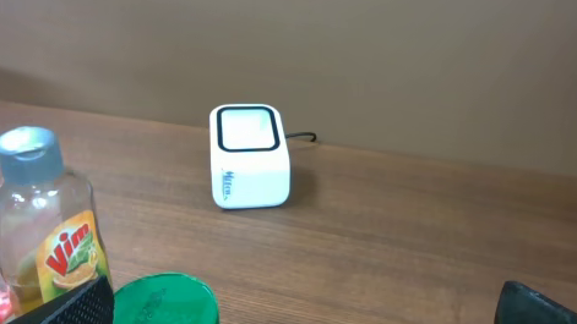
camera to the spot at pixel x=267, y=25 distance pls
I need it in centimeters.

about 58.4 cm

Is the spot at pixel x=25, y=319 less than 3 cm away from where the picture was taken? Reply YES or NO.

NO

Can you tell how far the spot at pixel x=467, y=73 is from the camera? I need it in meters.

about 0.544 m

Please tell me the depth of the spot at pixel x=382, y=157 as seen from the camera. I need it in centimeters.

about 60.2 cm

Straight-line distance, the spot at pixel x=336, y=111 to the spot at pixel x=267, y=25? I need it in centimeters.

about 16.6 cm

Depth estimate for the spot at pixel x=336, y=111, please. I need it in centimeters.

about 61.6 cm

